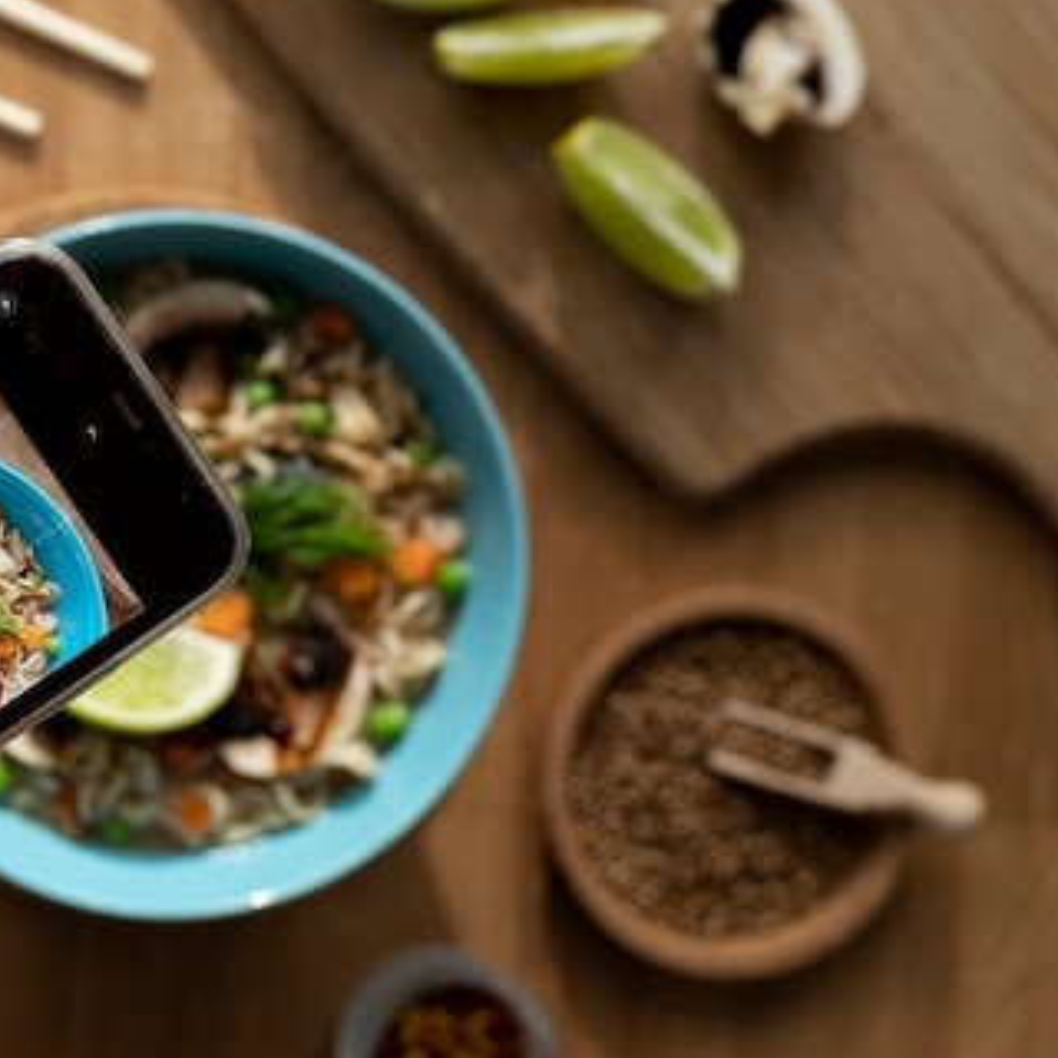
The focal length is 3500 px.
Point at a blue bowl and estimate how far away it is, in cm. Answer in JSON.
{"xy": [444, 699], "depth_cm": 90.6}
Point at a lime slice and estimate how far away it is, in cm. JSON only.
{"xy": [547, 44], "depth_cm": 91.0}
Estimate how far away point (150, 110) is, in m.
0.929
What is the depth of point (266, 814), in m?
0.913
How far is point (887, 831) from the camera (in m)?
0.943
